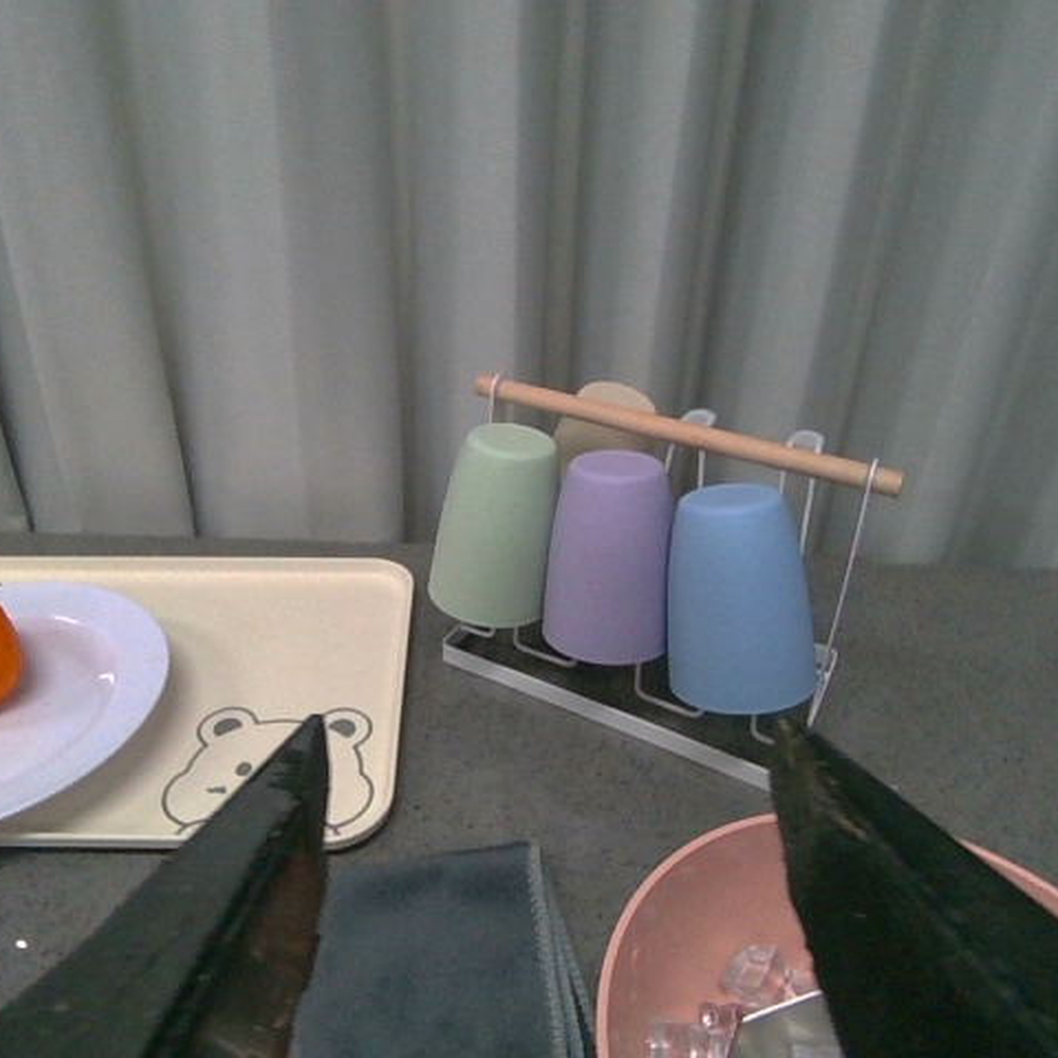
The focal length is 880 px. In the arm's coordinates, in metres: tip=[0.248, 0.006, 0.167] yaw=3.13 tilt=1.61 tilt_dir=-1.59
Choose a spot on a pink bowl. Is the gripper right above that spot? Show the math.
Pink bowl: at (679, 948)
Where the gripper would land: below the picture
Error right in the picture ≈ 0.072 m
Error up in the picture ≈ 0.150 m
Picture right, in the arm's axes = (cos(yaw), sin(yaw)) = (cos(3.13), sin(3.13)) = (-1.000, 0.012)
Picture up, in the arm's axes = (-sin(yaw), cos(yaw)) = (-0.012, -1.000)
Move = error right * picture right + error up * picture up = 0.072 * (-1.000, 0.012) + 0.150 * (-0.012, -1.000) = (-0.074, -0.149) m
Goal = tip + move = (0.248, 0.006) + (-0.074, -0.149) = (0.174, -0.143) m
Distance to move = sqrt((-0.074)^2 + (-0.149)^2) = 0.166 m
Lined up (within 0.02 m)? 0.166 >= 0.02, so no
